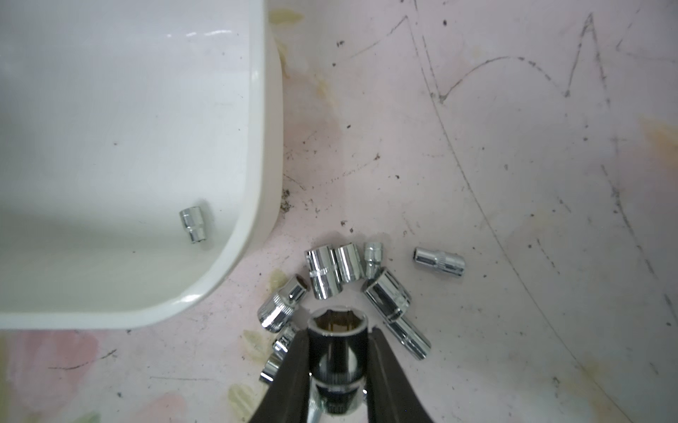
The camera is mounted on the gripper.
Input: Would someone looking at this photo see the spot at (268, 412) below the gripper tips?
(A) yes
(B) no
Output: (A)
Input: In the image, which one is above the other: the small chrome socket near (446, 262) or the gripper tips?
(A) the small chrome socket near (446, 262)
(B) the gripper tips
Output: (A)
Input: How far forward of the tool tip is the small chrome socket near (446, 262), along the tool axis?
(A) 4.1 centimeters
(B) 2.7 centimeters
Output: (A)
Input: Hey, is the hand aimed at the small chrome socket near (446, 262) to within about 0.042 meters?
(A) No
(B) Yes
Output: (A)
